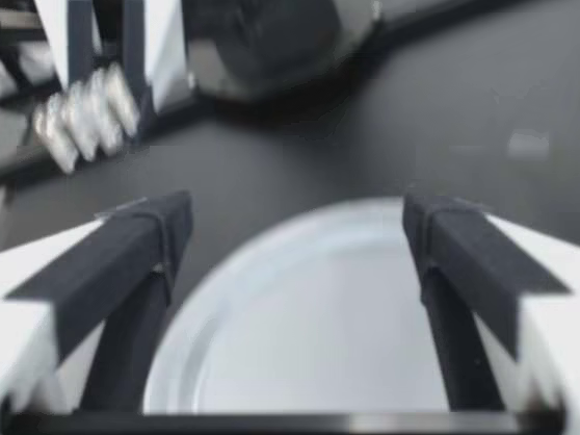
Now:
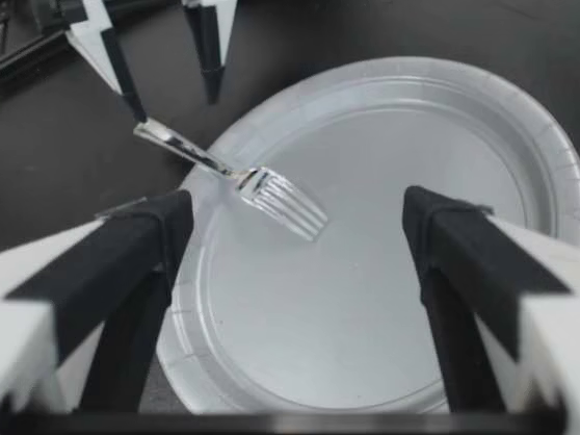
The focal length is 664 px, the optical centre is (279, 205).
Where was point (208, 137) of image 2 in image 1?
[219, 257]
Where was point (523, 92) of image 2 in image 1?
hidden
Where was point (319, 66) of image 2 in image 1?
[335, 202]
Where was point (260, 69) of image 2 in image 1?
[277, 196]
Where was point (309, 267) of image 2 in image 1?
[309, 406]
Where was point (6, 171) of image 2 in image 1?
hidden
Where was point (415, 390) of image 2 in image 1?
out of view
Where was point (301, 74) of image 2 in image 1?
[317, 208]
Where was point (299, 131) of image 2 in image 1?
[311, 264]
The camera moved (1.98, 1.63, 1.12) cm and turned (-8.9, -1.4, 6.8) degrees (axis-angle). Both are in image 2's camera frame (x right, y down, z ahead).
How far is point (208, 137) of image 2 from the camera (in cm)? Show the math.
Same point in image 1: (219, 257)
Lens distortion: small
Without the rotation = (219, 257) rotated by (8.9, 1.4, -6.8) degrees = (236, 160)
Parallax in x = 236 - 208 = 28 px
Pixels from centre = 236 - 279 = -43 px
Depth = (focal length * move right - pixels from centre * move ahead) / parallax = (664 * 1.98 - (-43) * 1.12) / 28 = (1314.72 - (-48.16)) / 28 = 1362.88 / 28 = 48.7 cm
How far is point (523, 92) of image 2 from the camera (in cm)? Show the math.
Same point in image 1: hidden, so can't triangulate
Depth by eye ≈ 37.3 cm
